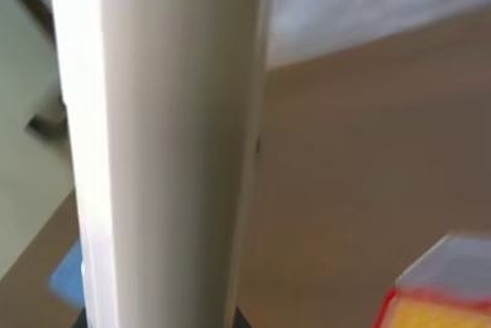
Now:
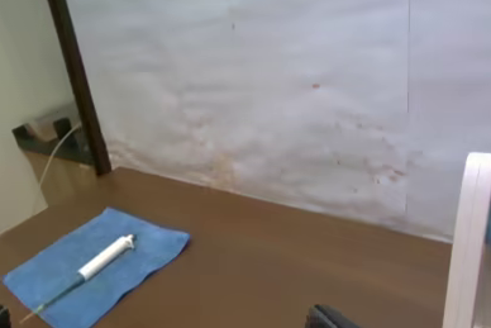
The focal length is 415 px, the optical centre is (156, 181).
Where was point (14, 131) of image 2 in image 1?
[28, 126]
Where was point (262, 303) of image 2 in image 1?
[412, 172]
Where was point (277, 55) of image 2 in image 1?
out of view
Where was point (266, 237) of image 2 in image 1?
[365, 86]
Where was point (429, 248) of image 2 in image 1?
out of view
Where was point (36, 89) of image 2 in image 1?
[28, 74]
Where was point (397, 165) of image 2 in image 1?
out of view
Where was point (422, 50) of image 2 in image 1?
out of view
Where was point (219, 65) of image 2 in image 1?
out of view
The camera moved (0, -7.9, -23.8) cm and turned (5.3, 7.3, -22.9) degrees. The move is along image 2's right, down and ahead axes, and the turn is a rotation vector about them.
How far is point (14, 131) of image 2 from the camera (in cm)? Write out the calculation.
Same point in image 1: (28, 126)
Lens distortion: small
Corrected for the turn = (28, 126) rotated by (-5.3, -7.3, 22.9) degrees = (-3, 105)
Shift in y = 105 - 131 = -26 px
Pixels from centre = 105 - 181 = -76 px
Depth = (focal length * move down - pixels from centre * move ahead) / shift = (415 * (-7.9) - (-76) * (-23.8)) / (-26) = (-3278.5 - 1808.8) / (-26) = -5087.3 / (-26) = 195.7 cm
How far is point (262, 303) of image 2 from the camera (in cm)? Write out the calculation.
Same point in image 1: (412, 172)
Lens distortion: small
Corrected for the turn = (412, 172) rotated by (-5.3, -7.3, 22.9) degrees = (325, 294)
Shift in x = 325 - 262 = 63 px
Pixels from centre = 325 - 156 = 169 px
Depth = (focal length * move right - pixels from centre * move ahead) / shift = (415 * 0 - 169 * (-23.8)) / 63 = (0 - (-4022.2)) / 63 = 4022.2 / 63 = 63.8 cm
